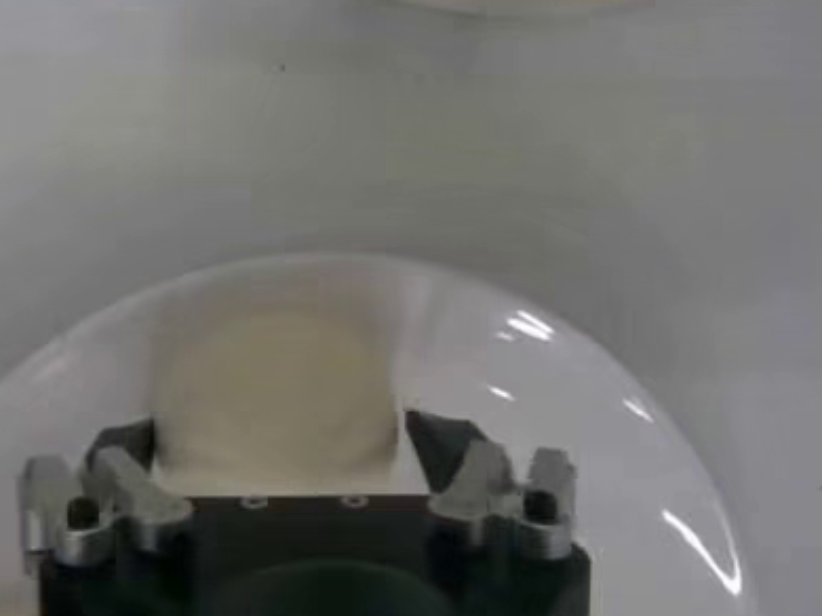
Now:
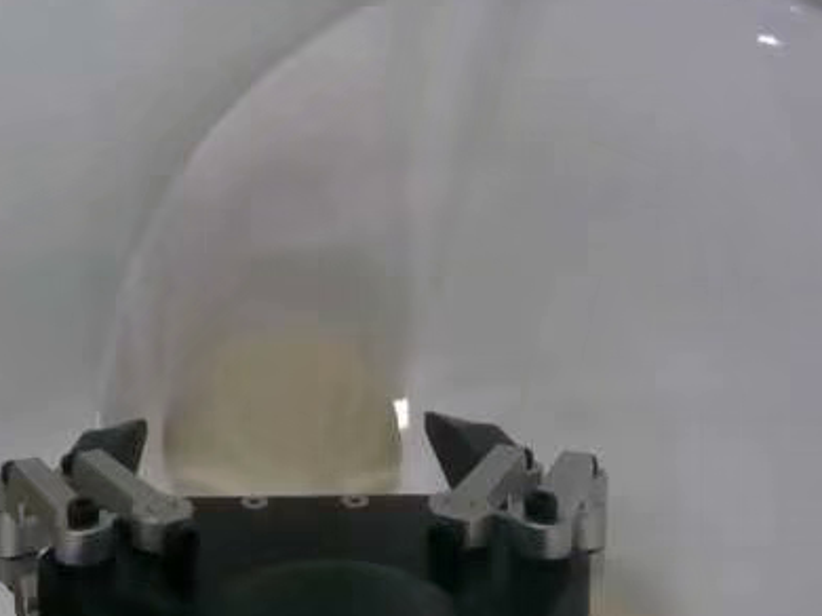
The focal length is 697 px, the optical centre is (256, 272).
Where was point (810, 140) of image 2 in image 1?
[556, 423]
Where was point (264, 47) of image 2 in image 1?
[46, 298]
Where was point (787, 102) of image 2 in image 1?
[535, 389]
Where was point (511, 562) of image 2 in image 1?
on the gripper
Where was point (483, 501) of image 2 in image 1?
on the gripper
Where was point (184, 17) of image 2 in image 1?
out of view
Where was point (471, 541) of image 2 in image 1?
on the gripper
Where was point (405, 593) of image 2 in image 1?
on the gripper
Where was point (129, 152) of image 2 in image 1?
out of view
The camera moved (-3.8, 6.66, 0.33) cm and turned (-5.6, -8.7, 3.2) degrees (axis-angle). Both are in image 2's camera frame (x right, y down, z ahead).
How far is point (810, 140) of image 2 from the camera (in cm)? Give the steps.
Same point in image 1: (556, 423)
Lens distortion: too large to triangulate
Depth by eye ≈ 22.7 cm
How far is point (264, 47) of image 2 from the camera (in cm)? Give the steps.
Same point in image 1: (46, 298)
Lens distortion: small
With the camera's turn undone = (46, 298) rotated by (5.6, 8.7, -3.2) degrees = (157, 238)
Disparity in y = 238 − 47 = 191 px
Pixels from centre = 238 − 272 = -34 px
Depth = (focal length × move down − pixels from centre × move ahead) / disparity = (697 × 6.66 − (-34) × 0.33) / 191 = (4642.02 − (-11.22)) / 191 = 4653.24 / 191 = 24.4 cm
